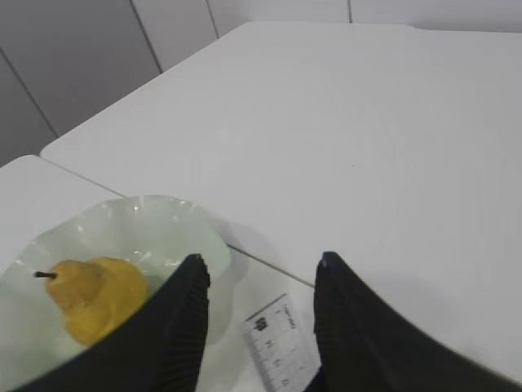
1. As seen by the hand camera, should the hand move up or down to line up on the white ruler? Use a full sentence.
Going by the hand-eye camera, the hand must shift toward the white ruler down.
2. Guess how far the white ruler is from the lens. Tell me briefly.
The depth at the white ruler is 7.4 in.
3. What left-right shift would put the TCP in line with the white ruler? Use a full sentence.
Centering the tool tip on the white ruler calls for a sideways translation of 0.4 in to the right.
